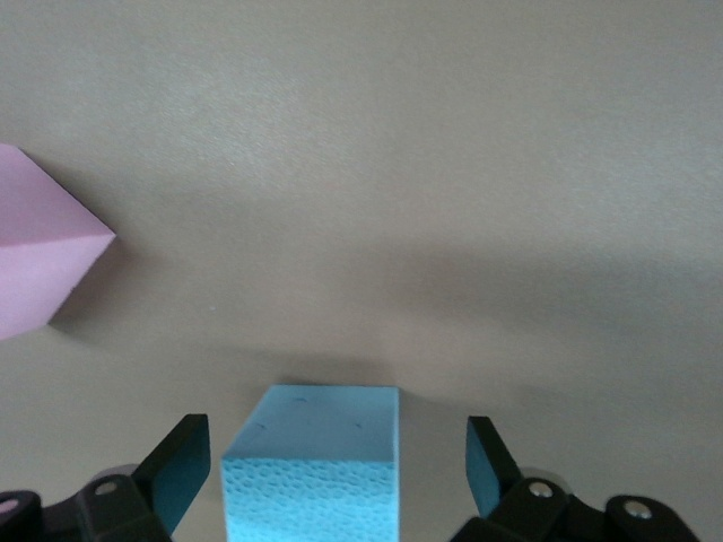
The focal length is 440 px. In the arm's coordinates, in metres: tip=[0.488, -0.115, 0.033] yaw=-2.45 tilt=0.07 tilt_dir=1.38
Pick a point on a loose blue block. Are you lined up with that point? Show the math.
Loose blue block: pixel (314, 463)
Spot straight below the gripper: (337, 441)
Error right in the picture ≈ -0.006 m
Error up in the picture ≈ 0.002 m
Picture right, in the arm's axes = (cos(yaw), sin(yaw)) = (cos(-2.45), sin(-2.45)) = (-0.770, -0.638)
Picture up, in the arm's axes = (-sin(yaw), cos(yaw)) = (0.638, -0.770)
Move = error right * picture right + error up * picture up = -0.006 * (-0.770, -0.638) + 0.002 * (0.638, -0.770) = (0.006, 0.002) m
New position = tip + move = (0.488, -0.115) + (0.006, 0.002) = (0.494, -0.113) m
Length of the move = sqrt(0.006^2 + 0.002^2) = 0.006 m
Lined up (within 0.02 m)? 0.006 < 0.02, so yes
